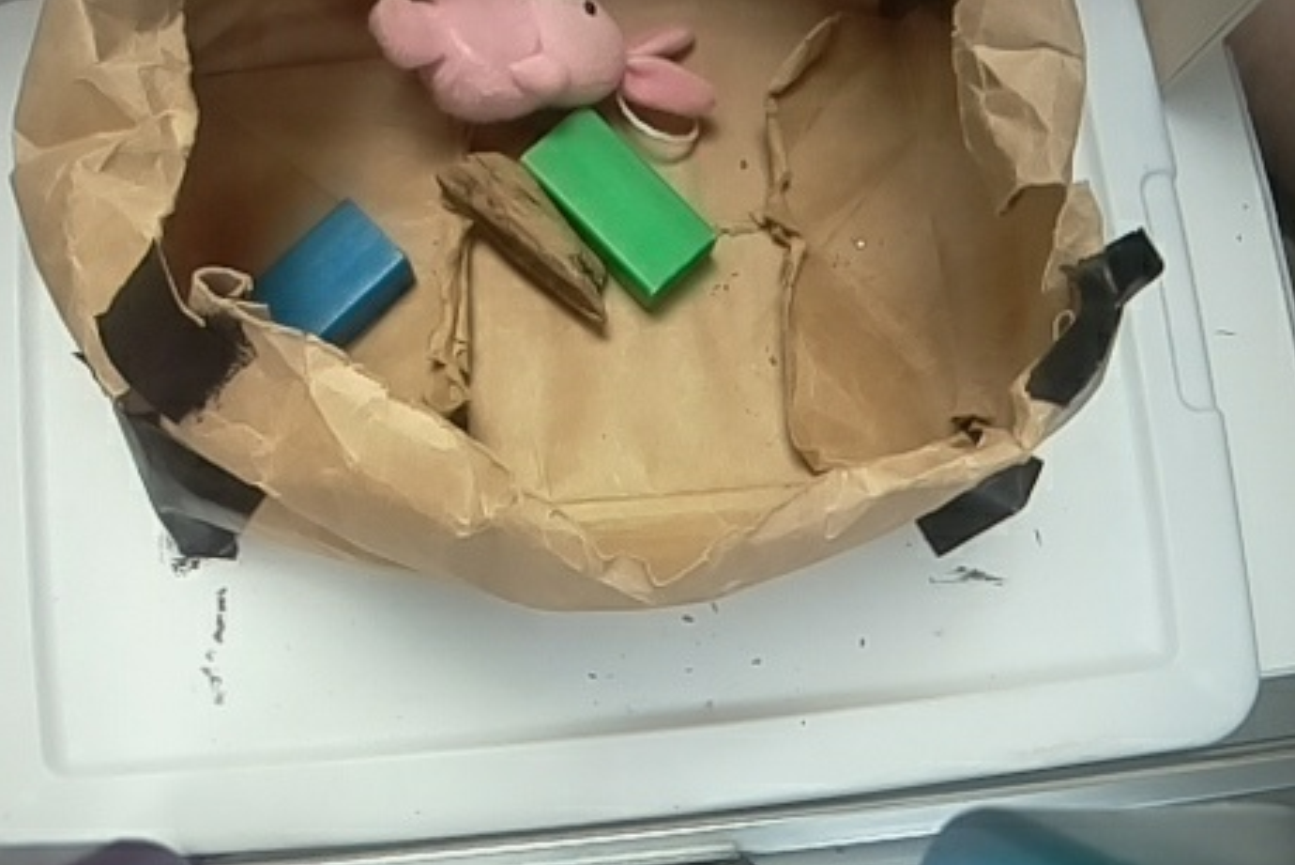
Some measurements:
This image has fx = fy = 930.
At its longest, the green block near (x=626, y=212) measures roughly 6.4 cm.
In camera coordinates, the blue block near (x=339, y=277) has a depth of 29.5 cm.
The camera is separated from the green block near (x=626, y=212) by 30.0 cm.
To fit around the green block near (x=626, y=212), the fingers should spread 3.2 cm.
